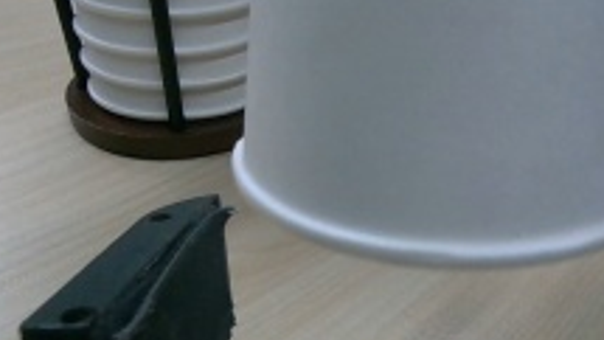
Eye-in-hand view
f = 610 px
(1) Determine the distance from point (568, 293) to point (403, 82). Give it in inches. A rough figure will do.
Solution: 6 in
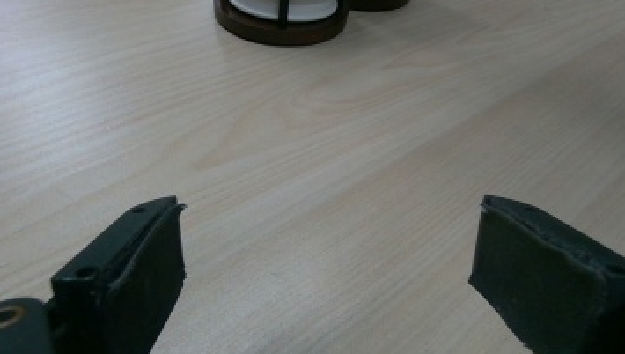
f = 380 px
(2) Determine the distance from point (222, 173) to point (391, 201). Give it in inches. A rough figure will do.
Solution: 3 in
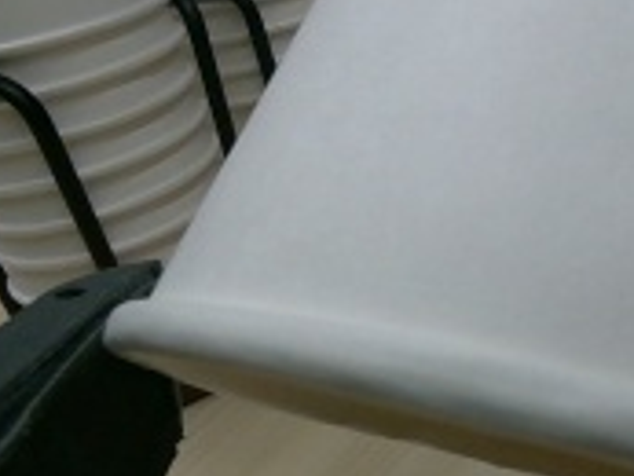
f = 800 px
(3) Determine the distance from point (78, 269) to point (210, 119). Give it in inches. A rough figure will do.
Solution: 3 in
